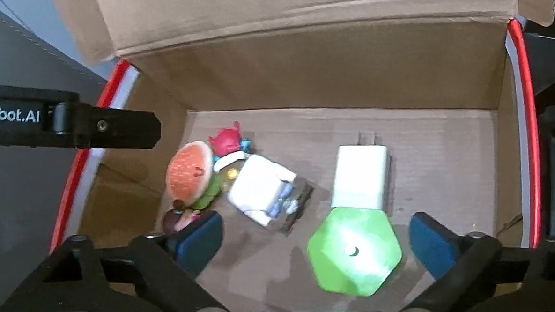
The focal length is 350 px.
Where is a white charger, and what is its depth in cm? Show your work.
Position in the image: (361, 182)
Opposite edges: (335, 175), (388, 177)
Span in the image = √((388 − 335)² + (177 − 175)²) = 53 px
Actual span ≈ 3.9 cm
Distance from the camera = focal length × actual span ÷ span in the image = 350 × 3.9 ÷ 53 = 25.8 cm
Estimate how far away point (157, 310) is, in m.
0.06
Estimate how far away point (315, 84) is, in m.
0.26
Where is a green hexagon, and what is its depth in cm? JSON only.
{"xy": [354, 256], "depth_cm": 19.6}
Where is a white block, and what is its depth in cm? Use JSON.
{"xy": [265, 191], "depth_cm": 24.1}
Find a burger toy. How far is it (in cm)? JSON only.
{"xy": [190, 174], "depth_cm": 28.8}
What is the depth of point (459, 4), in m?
0.16
